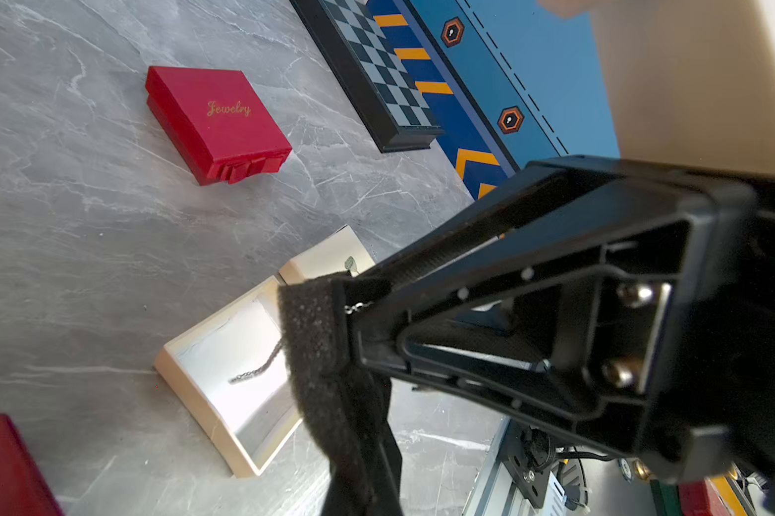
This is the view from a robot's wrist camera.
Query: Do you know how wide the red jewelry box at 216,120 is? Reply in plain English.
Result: About 8.6 cm, judging by the image.
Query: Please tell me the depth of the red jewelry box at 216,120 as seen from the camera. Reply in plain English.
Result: The red jewelry box at 216,120 sits about 26.6 cm away.
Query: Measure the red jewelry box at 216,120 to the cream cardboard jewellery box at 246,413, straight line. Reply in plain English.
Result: About 21.0 cm, straight-line.
